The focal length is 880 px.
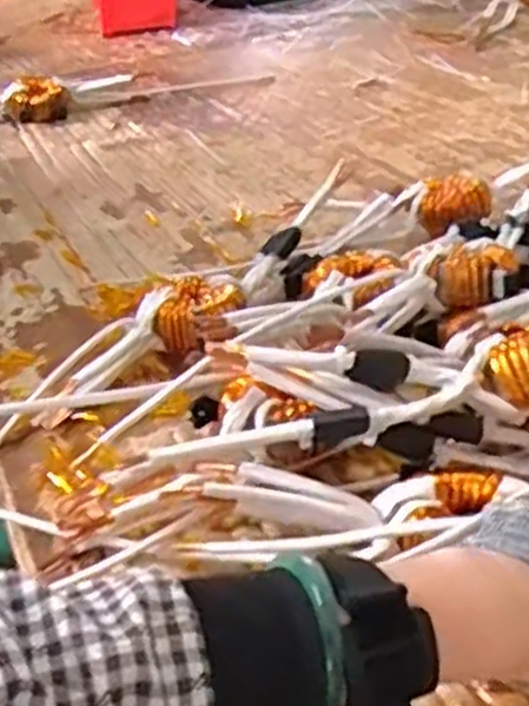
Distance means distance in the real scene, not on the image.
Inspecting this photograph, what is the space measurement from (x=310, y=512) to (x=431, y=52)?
1025mm

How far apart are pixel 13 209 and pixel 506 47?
0.81 meters

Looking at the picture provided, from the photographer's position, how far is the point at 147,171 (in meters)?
1.01

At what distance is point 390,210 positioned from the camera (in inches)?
31.52

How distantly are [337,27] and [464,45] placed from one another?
268 millimetres

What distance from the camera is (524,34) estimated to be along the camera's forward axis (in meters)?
1.37

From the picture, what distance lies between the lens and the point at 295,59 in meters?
1.33

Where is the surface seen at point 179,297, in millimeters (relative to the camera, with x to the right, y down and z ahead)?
(-66, -43, 674)

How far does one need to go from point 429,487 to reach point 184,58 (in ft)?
3.51

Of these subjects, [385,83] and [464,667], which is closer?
[464,667]

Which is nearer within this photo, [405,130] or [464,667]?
[464,667]

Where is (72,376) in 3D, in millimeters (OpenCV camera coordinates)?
(-139, 17, 630)

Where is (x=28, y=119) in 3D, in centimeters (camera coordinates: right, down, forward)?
(-32.0, -31.7, 115.9)

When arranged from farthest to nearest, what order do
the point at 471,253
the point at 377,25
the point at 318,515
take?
1. the point at 377,25
2. the point at 471,253
3. the point at 318,515

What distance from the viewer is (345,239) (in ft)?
2.61

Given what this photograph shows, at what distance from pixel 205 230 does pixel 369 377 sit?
1.264 feet

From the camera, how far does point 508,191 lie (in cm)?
82.1

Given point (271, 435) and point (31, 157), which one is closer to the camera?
point (271, 435)

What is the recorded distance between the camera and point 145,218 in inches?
35.32

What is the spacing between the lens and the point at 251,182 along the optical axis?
3.160ft

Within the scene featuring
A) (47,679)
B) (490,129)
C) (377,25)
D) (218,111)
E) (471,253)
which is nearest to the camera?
(47,679)

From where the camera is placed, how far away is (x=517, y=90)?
3.802ft

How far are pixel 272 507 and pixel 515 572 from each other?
0.604ft
